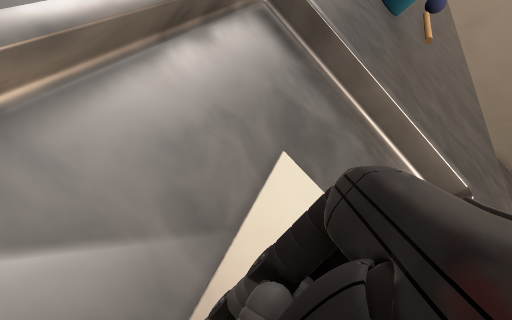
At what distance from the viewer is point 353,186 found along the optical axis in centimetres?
10.6

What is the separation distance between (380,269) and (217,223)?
14.4 centimetres

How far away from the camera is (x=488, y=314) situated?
0.055m

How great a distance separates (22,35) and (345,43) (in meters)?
0.315

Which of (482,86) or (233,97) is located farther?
(482,86)

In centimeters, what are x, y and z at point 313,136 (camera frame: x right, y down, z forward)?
(4.6, -1.9, 33.4)

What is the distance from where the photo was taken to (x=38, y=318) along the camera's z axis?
138 millimetres

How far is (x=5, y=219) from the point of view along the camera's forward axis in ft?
0.483

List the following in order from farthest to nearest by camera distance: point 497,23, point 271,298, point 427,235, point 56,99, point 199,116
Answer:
1. point 497,23
2. point 199,116
3. point 56,99
4. point 271,298
5. point 427,235

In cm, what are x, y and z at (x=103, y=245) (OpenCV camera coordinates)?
(-6.0, 3.4, 16.7)

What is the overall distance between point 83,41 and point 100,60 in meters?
0.029

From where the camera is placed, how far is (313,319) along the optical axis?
7.5 cm

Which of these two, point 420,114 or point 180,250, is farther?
point 420,114

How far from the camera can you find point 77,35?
0.587 feet

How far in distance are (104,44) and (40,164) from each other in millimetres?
74

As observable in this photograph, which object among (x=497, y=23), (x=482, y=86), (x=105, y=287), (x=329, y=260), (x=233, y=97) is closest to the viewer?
(x=329, y=260)

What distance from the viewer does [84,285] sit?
153mm

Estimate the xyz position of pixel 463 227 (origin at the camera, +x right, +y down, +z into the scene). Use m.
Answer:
(0.034, 0.011, 0.069)

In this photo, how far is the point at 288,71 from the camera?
0.367m

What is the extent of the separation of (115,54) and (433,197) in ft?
0.630

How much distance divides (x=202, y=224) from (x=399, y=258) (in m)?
0.144

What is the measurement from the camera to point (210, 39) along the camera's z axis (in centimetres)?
30.7

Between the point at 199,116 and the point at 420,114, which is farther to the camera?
the point at 420,114
